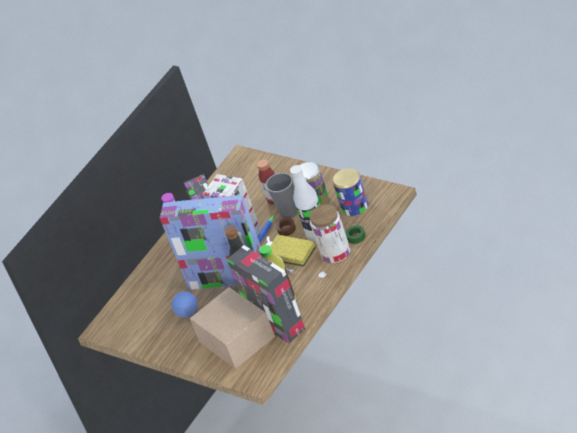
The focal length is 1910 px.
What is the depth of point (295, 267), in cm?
493.3
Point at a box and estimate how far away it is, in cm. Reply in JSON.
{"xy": [206, 237], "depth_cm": 482.6}
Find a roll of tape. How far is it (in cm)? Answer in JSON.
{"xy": [287, 230], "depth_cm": 501.4}
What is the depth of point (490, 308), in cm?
572.4
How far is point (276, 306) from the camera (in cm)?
465.4
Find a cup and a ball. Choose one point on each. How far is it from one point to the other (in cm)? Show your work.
Cup: at (282, 194), depth ≈ 500.2 cm
Ball: at (184, 304), depth ≈ 485.3 cm
Difference across the image ≈ 37.5 cm
Depth difference = 500.2 - 485.3 = 14.9 cm
Distance = √(difference across the image² + depth difference²) = √(37.5² + 14.9²) = 40.4 cm
